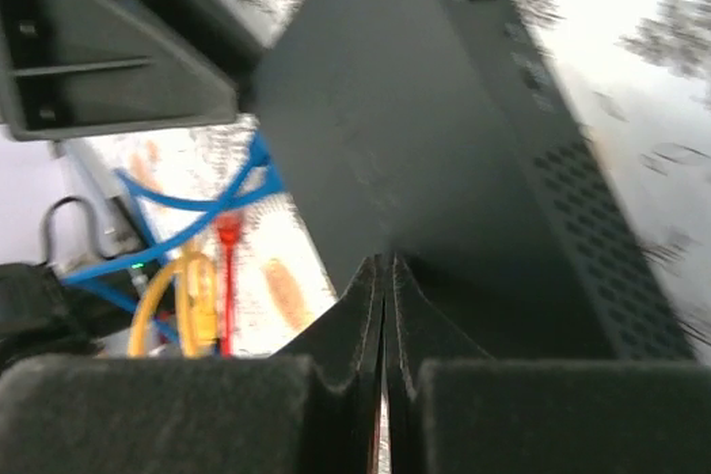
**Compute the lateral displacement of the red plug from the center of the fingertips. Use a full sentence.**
I need to move sideways to line up with the red plug, and the move is 8.9 centimetres left.

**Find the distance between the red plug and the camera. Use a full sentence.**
The z-distance from the camera to the red plug is 29.9 centimetres.

